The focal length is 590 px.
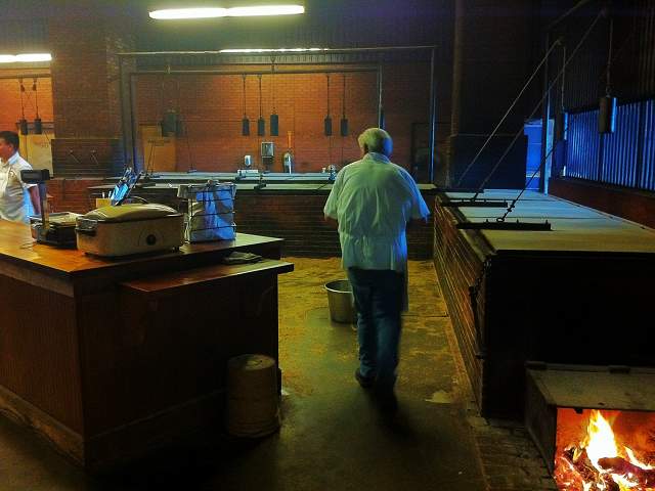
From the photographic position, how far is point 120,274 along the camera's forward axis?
292cm

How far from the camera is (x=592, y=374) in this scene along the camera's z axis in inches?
124

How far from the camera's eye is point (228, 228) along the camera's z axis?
3.72 m

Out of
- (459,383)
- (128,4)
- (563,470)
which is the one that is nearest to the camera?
(563,470)

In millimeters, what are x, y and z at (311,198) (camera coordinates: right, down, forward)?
(-223, -654, 8328)

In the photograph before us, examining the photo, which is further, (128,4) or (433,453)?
(128,4)

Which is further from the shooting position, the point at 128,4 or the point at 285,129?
the point at 285,129

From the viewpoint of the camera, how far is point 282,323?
5.43 m

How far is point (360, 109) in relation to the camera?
12.5m

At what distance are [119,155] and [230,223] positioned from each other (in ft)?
25.3

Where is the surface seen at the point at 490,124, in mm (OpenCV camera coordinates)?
(2229, -1656, 8094)

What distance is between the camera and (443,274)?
20.9ft

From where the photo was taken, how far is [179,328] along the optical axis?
324 centimetres

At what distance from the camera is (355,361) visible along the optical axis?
446cm

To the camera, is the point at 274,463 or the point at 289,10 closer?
the point at 274,463

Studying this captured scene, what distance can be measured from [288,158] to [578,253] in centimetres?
970

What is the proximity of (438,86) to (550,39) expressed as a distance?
4.22 metres

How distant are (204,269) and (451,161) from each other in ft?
18.9

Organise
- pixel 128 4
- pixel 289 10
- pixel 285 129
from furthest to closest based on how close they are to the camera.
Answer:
pixel 285 129 → pixel 128 4 → pixel 289 10

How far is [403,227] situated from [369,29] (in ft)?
31.0

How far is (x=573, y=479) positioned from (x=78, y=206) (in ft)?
30.3

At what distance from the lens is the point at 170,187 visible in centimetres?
865

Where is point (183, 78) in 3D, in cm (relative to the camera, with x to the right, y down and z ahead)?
(-315, -367, 1299)
